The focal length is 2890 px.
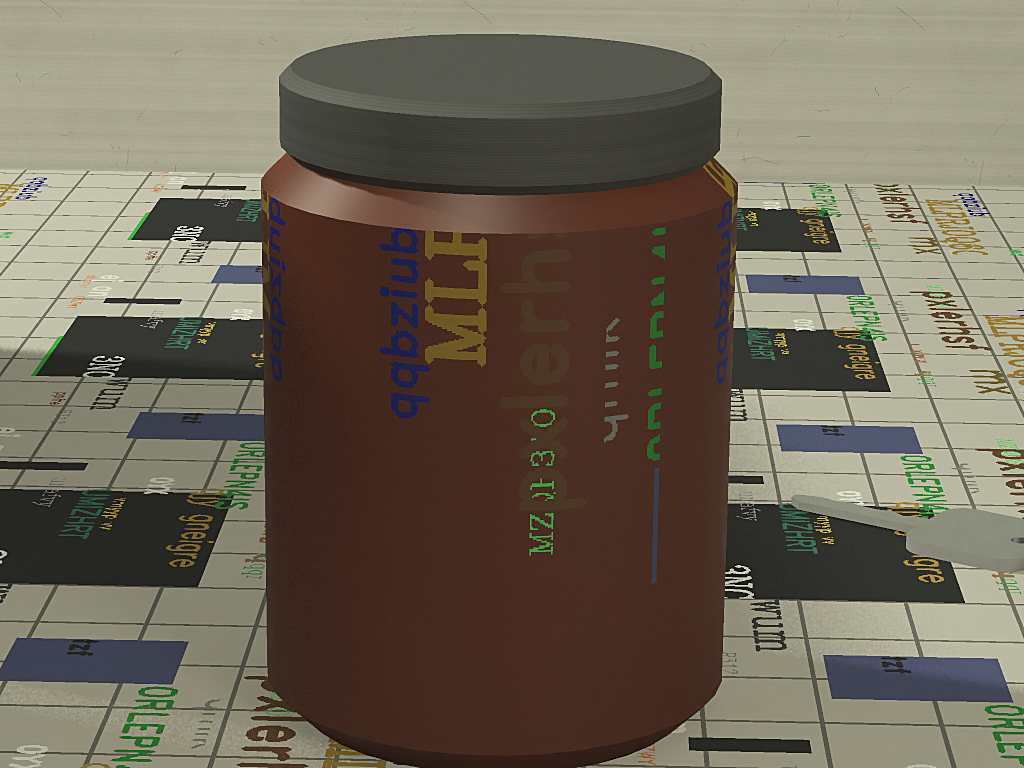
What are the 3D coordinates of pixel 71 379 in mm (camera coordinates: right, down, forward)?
(-111, -1, 729)

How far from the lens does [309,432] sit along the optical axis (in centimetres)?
48.6

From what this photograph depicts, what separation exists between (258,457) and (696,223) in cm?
21.4

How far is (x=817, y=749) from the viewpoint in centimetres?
50.5

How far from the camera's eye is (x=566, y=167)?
464 mm

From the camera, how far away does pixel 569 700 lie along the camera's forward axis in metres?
0.485

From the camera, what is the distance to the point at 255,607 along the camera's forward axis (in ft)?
1.873

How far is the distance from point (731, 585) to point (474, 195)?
0.149 m

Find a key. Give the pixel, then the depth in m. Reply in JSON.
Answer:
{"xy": [940, 532], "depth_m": 0.611}

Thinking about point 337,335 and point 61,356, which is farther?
point 61,356

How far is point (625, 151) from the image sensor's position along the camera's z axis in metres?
0.467

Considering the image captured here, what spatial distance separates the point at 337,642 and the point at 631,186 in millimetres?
93

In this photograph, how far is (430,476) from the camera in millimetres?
474

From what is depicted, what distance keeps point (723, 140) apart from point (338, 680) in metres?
0.505

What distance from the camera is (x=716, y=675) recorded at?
51.3 centimetres

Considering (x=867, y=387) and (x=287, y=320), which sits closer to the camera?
(x=287, y=320)

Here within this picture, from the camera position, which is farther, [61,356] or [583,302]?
[61,356]

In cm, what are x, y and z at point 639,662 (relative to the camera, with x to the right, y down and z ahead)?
(2.2, 4.7, 49.0)
